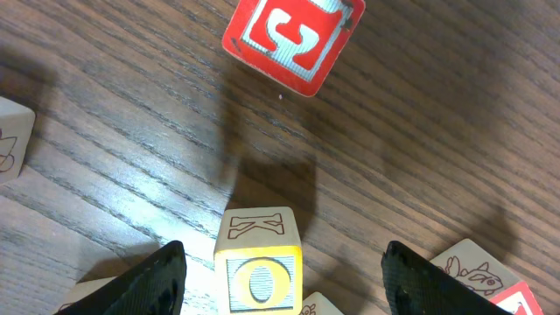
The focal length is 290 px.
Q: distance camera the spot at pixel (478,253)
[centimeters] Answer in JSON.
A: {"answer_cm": 12.4}
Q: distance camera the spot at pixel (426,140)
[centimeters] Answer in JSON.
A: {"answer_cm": 12.0}
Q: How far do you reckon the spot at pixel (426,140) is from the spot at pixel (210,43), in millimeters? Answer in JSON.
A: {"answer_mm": 95}
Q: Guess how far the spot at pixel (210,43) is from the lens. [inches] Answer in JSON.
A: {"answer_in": 4.1}
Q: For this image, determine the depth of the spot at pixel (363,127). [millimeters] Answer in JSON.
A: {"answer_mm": 116}
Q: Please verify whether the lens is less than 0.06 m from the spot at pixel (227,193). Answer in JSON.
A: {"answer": false}
